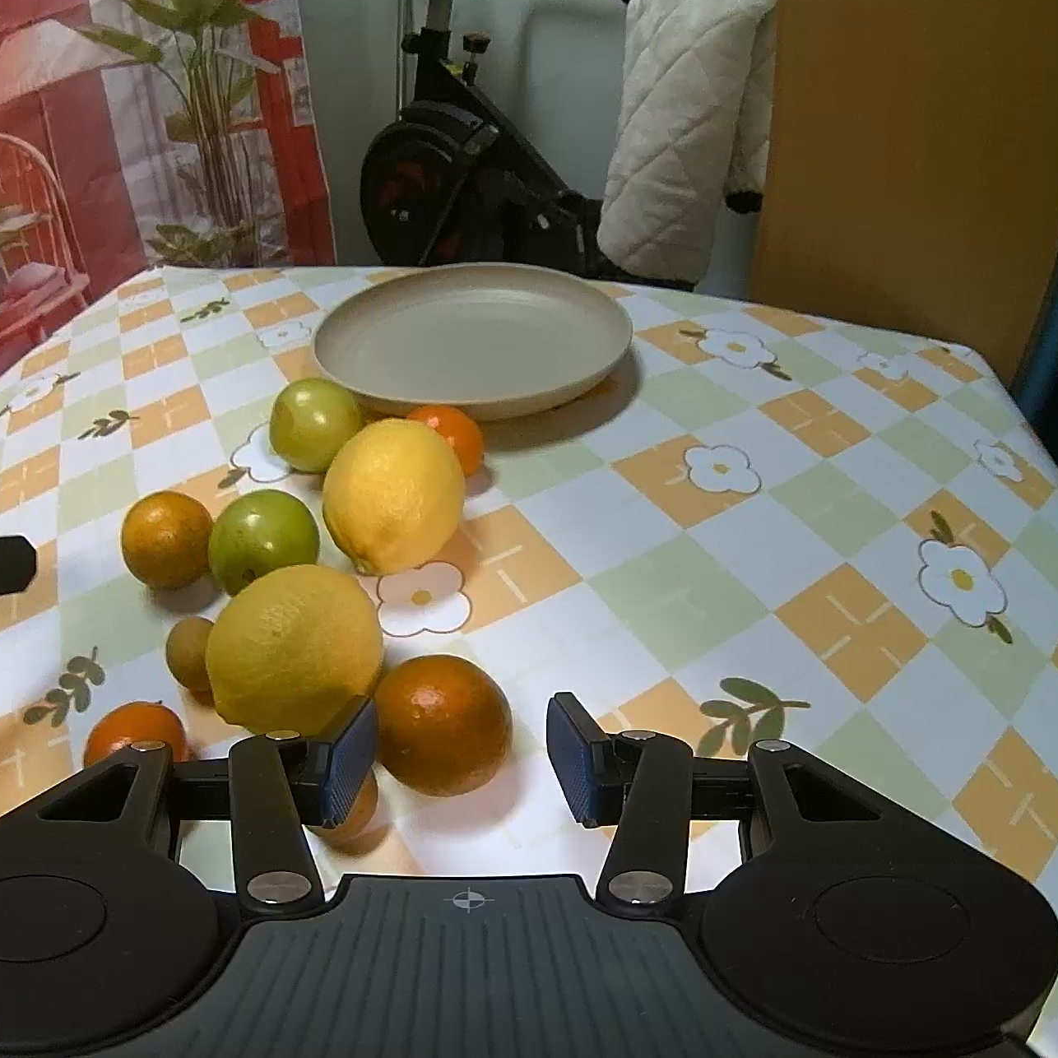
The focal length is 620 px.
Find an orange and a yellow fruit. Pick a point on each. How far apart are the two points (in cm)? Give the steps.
Orange: at (446, 717), depth ≈ 16.5 cm
Yellow fruit: at (391, 498), depth ≈ 22.5 cm
Gap in the image plane ≈ 6.9 cm
Depth gap = 22.5 - 16.5 = 6.0 cm
Total distance = sqrt(gap in the image plane^2 + depth gap^2) = sqrt(6.9^2 + 6.0^2) = 9.1 cm
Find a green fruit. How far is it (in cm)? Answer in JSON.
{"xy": [263, 532], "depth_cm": 22.6}
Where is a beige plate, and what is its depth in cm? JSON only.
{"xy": [487, 339], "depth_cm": 37.9}
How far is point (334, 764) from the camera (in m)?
0.100
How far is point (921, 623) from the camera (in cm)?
21.5
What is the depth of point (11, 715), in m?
0.216
